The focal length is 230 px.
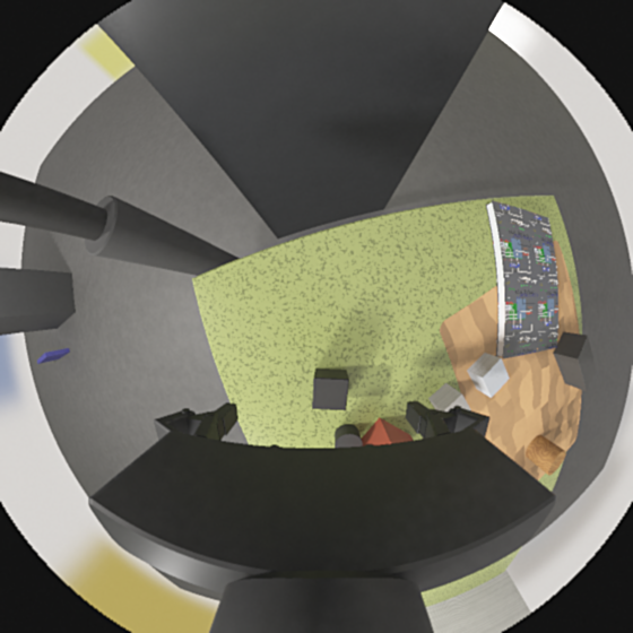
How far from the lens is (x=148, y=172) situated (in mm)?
1070

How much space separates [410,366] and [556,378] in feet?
0.89

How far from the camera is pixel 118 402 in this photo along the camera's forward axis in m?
1.17

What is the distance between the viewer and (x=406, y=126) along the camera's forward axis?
1.302 ft

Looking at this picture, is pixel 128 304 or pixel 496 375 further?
pixel 128 304

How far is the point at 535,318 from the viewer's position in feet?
0.59

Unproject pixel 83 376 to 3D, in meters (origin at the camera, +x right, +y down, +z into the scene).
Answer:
(-2.058, 0.533, 1.194)

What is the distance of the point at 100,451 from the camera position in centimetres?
124.4

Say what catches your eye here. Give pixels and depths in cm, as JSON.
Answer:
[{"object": "book", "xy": [523, 280], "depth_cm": 18.0}, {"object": "cap", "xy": [347, 436], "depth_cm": 19.1}, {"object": "cylinder", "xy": [534, 449], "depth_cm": 18.7}, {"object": "block", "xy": [330, 389], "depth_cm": 18.1}]

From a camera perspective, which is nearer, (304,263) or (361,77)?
(304,263)

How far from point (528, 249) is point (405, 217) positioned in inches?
6.52

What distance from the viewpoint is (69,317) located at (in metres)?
1.16

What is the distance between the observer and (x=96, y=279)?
113.2cm

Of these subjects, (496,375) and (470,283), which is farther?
(470,283)

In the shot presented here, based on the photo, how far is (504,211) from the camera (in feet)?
0.58

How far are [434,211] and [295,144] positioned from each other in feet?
1.31

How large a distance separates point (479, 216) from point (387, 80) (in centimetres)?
33.8

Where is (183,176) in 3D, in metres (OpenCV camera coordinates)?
(-0.826, -0.868, 1.060)
